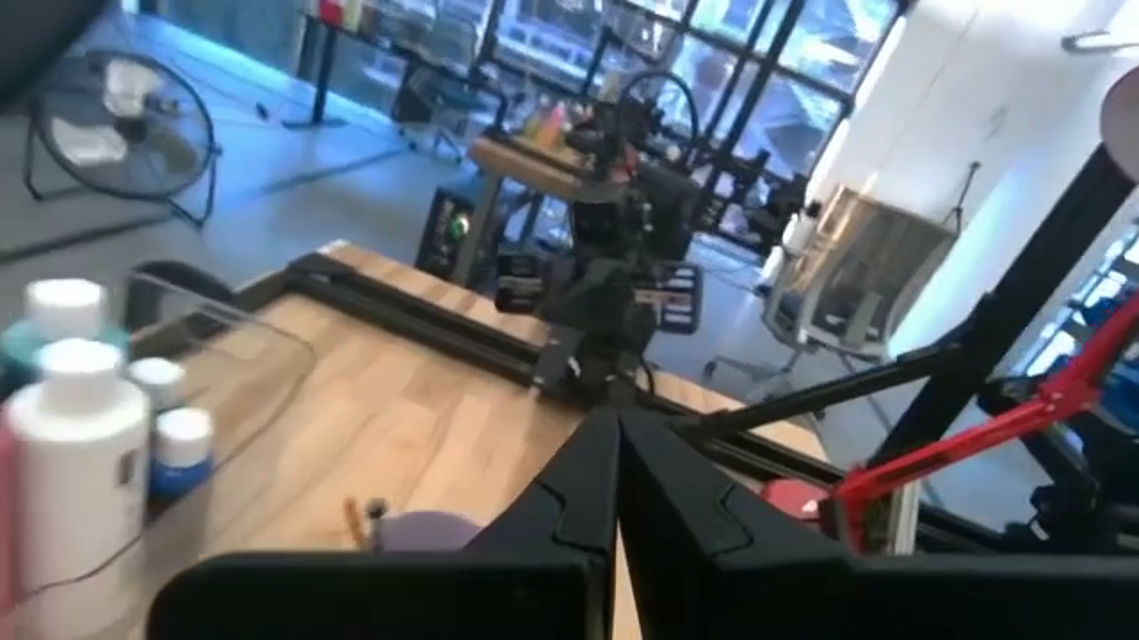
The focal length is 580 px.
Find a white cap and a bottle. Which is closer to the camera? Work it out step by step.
White cap: pixel (184, 432), depth ≈ 31.0 cm
Bottle: pixel (80, 411), depth ≈ 24.7 cm
Compare the depths: 24.7 < 31.0
Answer: bottle
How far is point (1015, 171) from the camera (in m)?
3.90
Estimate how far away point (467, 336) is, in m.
0.71
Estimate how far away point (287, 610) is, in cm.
3.5
